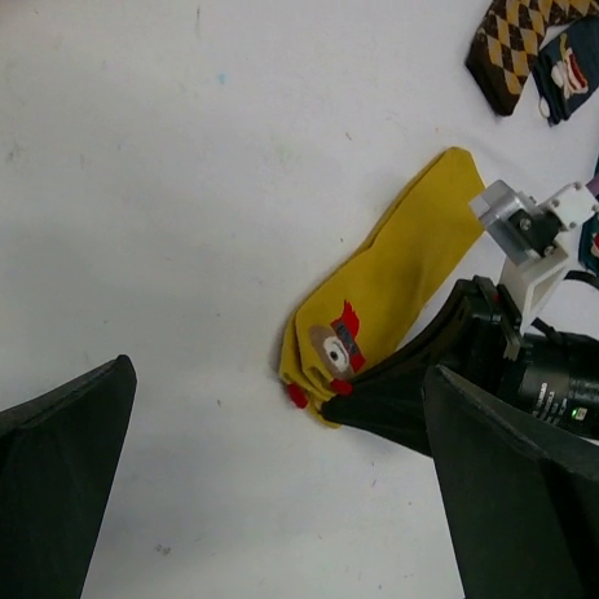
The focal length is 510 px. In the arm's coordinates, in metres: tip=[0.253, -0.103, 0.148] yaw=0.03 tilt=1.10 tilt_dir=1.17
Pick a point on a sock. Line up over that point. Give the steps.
Sock: pixel (404, 252)
Going straight down, the gripper lands at: (111, 359)
Error right in the image: about 0.210 m
Error up in the image: about 0.080 m
Image right, in the arm's axes = (cos(yaw), sin(yaw)) = (cos(0.03), sin(0.03)) = (1.000, 0.030)
Image up, in the arm's axes = (-sin(yaw), cos(yaw)) = (-0.030, 1.000)
Move = error right * image right + error up * image up = 0.210 * (1.000, 0.030) + 0.080 * (-0.030, 1.000) = (0.208, 0.086) m
New position = tip + move = (0.253, -0.103) + (0.208, 0.086) = (0.461, -0.017) m
Length of the move = sqrt(0.208^2 + 0.086^2) = 0.225 m
Lined up before the move (within 0.02 m)? 0.225 >= 0.02, so no
